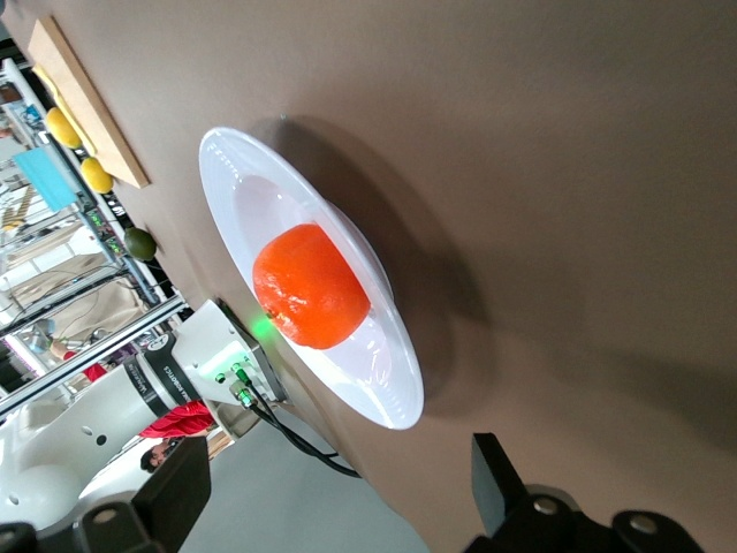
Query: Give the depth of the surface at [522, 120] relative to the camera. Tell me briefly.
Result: 138 mm from the camera.
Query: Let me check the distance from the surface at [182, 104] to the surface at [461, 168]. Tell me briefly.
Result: Around 302 mm, point to point.
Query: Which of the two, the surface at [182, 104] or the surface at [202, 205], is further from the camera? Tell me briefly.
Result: I'd go with the surface at [202, 205].
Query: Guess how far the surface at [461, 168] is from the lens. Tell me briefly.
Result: I'd say 170 mm.
